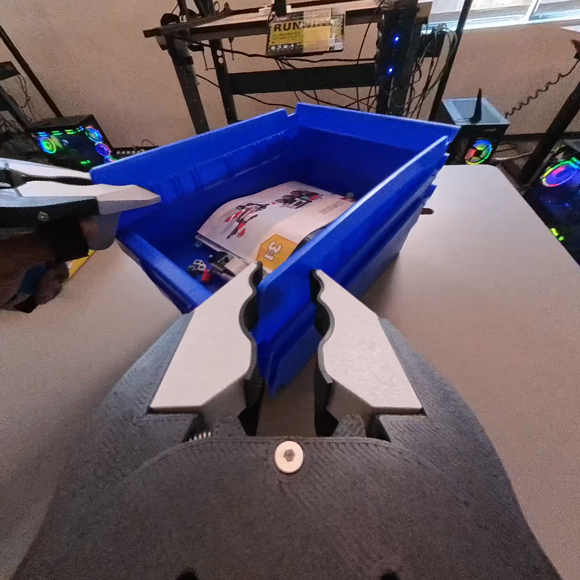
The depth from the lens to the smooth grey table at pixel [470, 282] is 32.2 cm.
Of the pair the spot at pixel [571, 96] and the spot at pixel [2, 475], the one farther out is the spot at pixel [571, 96].
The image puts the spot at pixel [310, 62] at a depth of 175.2 cm.
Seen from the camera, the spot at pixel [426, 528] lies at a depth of 4.2 cm.
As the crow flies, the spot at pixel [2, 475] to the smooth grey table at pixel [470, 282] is 54.8 cm.
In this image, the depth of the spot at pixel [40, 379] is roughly 28.5 cm.
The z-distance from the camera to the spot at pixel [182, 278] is 17.3 cm.
